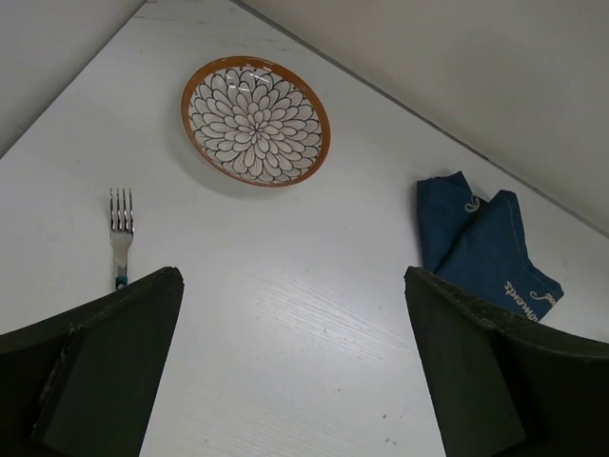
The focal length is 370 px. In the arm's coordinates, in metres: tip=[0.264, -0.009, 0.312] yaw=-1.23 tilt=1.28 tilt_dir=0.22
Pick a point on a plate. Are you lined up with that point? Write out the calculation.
Plate: at (256, 120)
Where the gripper would land if lowered vertically: (204, 342)
Offset right in the image ≈ 0.043 m
Offset up in the image ≈ 0.303 m
Image right, in the arm's axes = (cos(yaw), sin(yaw)) = (cos(-1.23), sin(-1.23)) = (0.334, -0.942)
Image up, in the arm's axes = (-sin(yaw), cos(yaw)) = (0.942, 0.334)
Move = offset right × image right + offset up × image up = 0.043 × (0.334, -0.942) + 0.303 × (0.942, 0.334) = (0.300, 0.061) m
Goal = tip + move = (0.264, -0.009) + (0.300, 0.061) = (0.564, 0.052) m
Distance to move = √(0.300² + 0.061²) = 0.306 m
Lined up (within 0.02 m)? 0.306 ≥ 0.02, so no
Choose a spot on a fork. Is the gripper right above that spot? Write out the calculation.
Fork: at (120, 228)
Where the gripper would land if lowered vertically: (204, 342)
Offset right in the image ≈ -0.105 m
Offset up in the image ≈ 0.121 m
Image right, in the arm's axes = (cos(yaw), sin(yaw)) = (cos(-1.23), sin(-1.23)) = (0.334, -0.942)
Image up, in the arm's axes = (-sin(yaw), cos(yaw)) = (0.942, 0.334)
Move = offset right × image right + offset up × image up = -0.105 × (0.334, -0.942) + 0.121 × (0.942, 0.334) = (0.079, 0.139) m
Goal = tip + move = (0.264, -0.009) + (0.079, 0.139) = (0.343, 0.130) m
Distance to move = √(0.079² + 0.139²) = 0.160 m
Lined up (within 0.02 m)? 0.160 ≥ 0.02, so no
